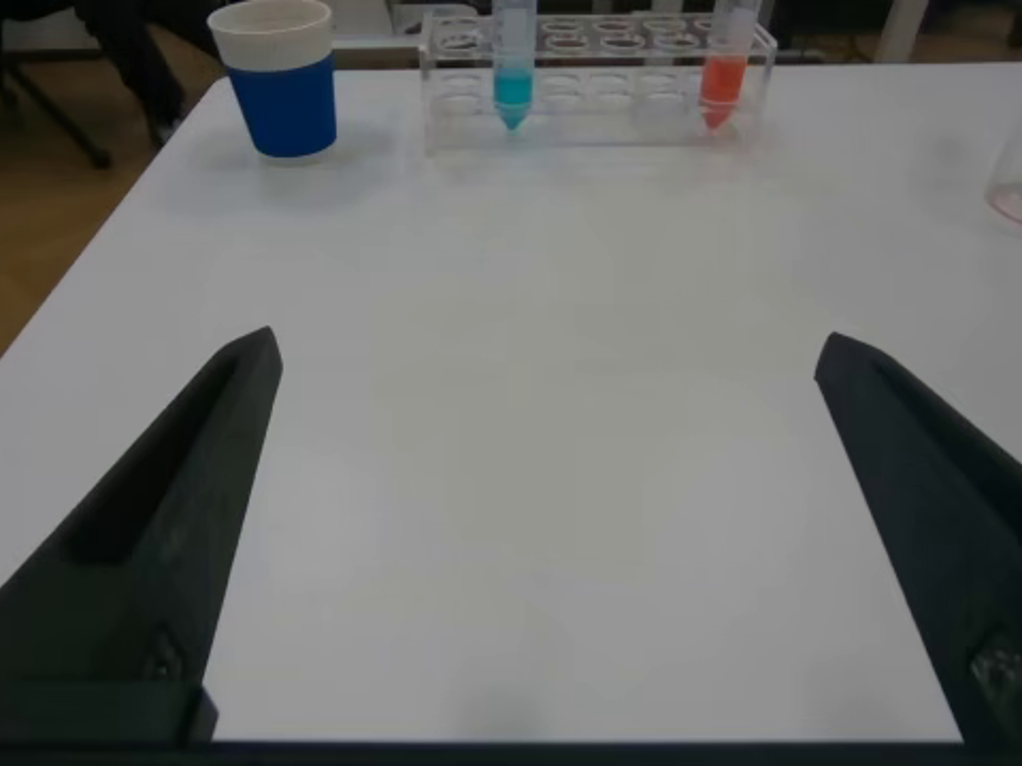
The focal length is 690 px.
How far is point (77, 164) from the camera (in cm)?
208.3
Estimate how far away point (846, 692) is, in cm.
22.2
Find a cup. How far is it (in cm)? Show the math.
Position in the image: (273, 32)
Edges: (231, 81), (333, 77)
Size in the image = √((333 − 231)² + (81 − 77)²) = 102 px
Physical size ≈ 6.6 cm
Distance from the camera = focal length × physical size ÷ size in the image = 690 × 6.6 ÷ 102 = 44.6 cm
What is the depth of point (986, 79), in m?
0.596
